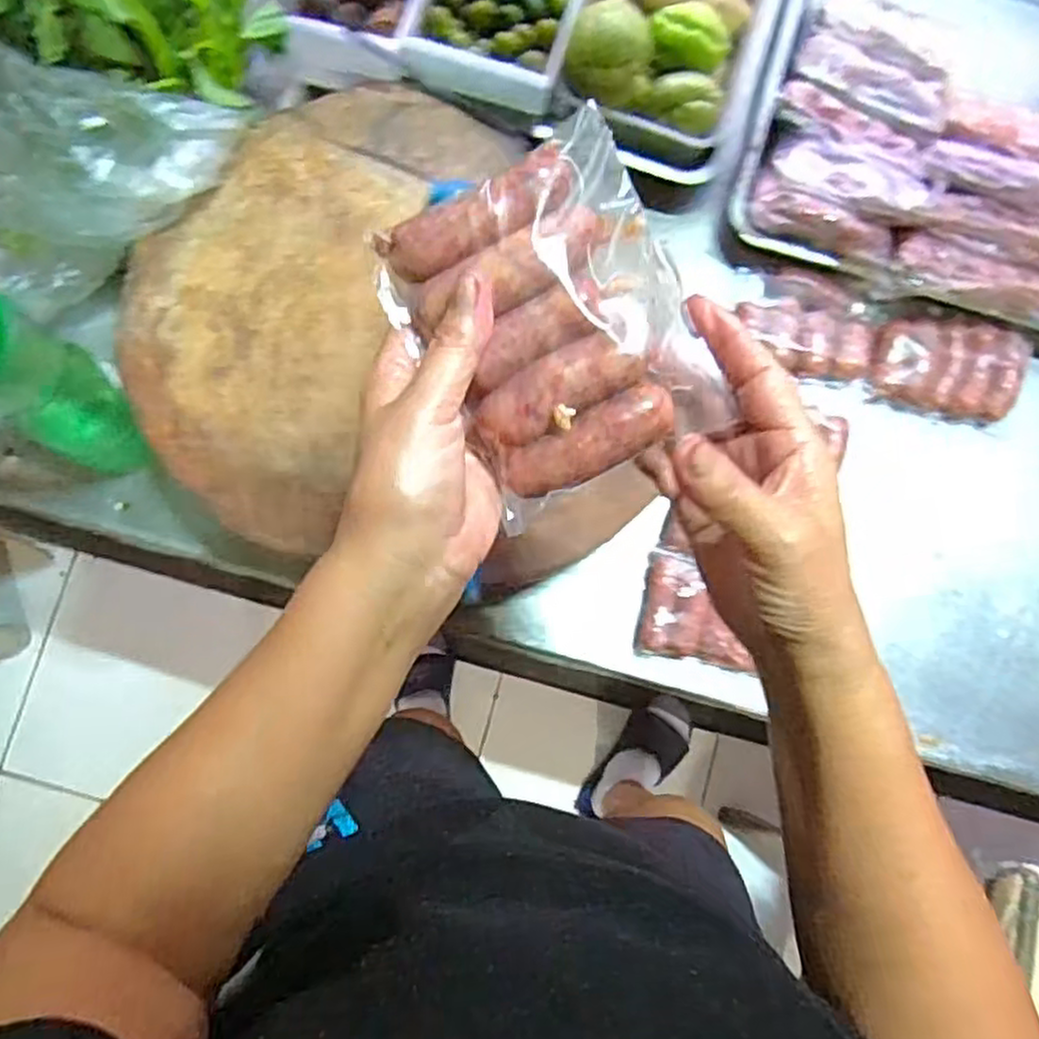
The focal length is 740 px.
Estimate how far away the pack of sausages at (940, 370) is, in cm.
68.6
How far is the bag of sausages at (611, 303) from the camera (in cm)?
31.7
